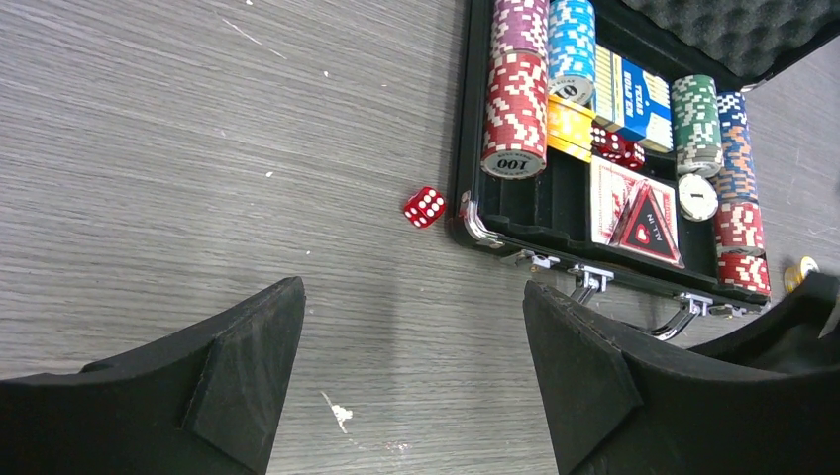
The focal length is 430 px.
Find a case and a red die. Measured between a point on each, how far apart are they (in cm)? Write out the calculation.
Case: at (727, 34), depth ≈ 36.0 cm
Red die: at (424, 208), depth ≈ 24.1 cm
Offset across the image ≈ 30.3 cm
Depth offset = 36.0 - 24.1 = 11.9 cm
Distance = √(offset across the image² + depth offset²) = √(30.3² + 11.9²) = 32.6 cm
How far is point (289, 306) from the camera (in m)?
0.13
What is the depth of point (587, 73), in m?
0.28
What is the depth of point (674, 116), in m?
0.36
